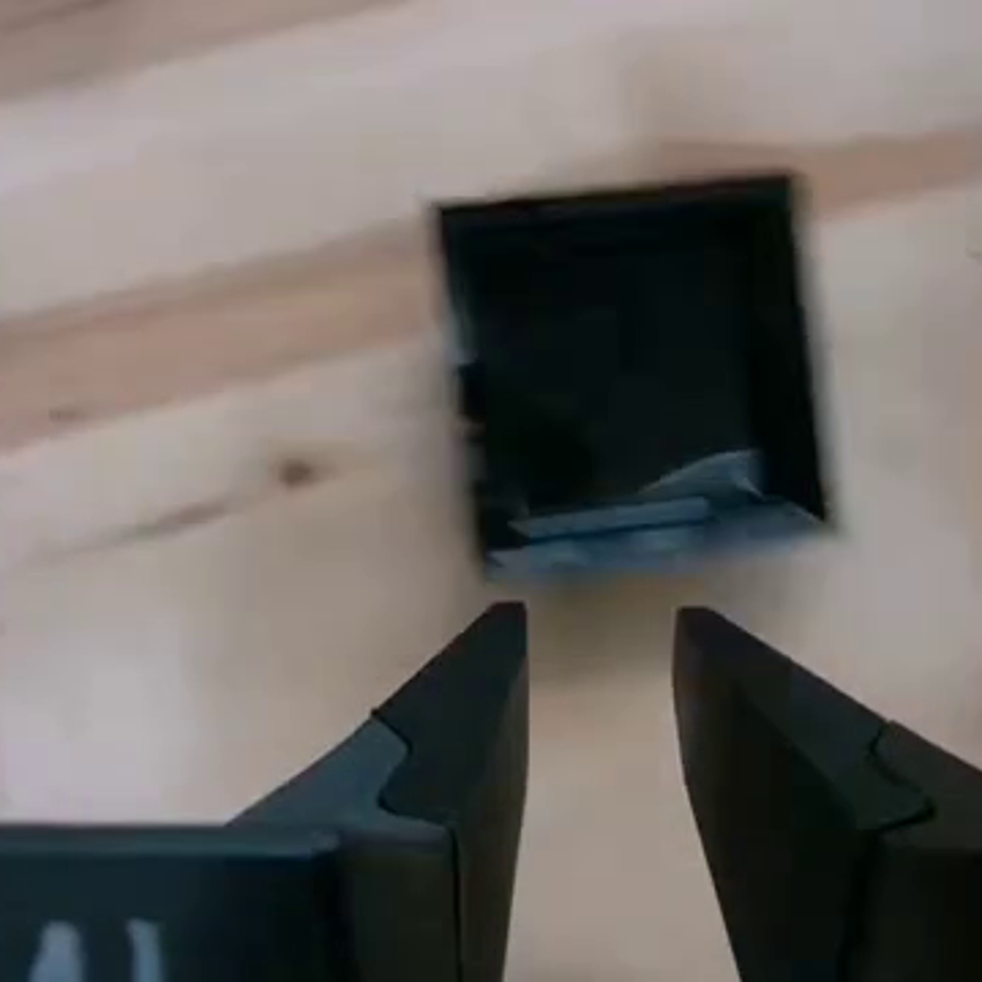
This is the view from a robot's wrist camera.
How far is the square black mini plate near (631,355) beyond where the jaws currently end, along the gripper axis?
6.2 cm
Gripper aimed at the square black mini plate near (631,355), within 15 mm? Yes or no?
No
